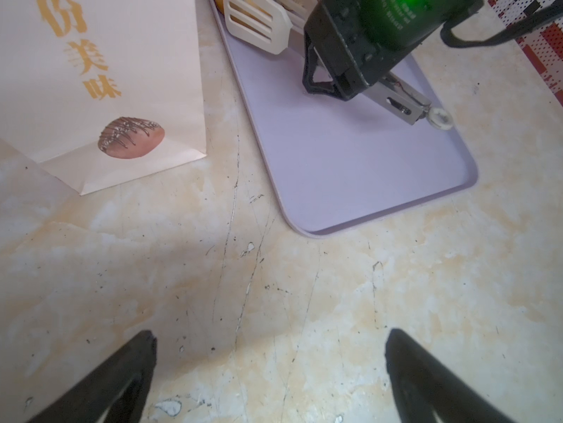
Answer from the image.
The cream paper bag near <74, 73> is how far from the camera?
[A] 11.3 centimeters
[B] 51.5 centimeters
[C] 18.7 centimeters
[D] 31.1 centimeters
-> [A]
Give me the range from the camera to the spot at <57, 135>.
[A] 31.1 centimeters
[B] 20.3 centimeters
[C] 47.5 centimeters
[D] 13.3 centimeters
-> [D]
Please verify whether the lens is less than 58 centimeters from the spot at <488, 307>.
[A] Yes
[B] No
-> [A]
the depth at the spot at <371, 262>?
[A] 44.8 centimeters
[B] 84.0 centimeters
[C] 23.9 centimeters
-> [C]
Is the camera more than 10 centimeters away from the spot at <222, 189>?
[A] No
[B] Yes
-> [B]
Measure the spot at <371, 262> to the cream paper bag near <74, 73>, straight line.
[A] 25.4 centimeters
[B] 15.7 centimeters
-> [A]
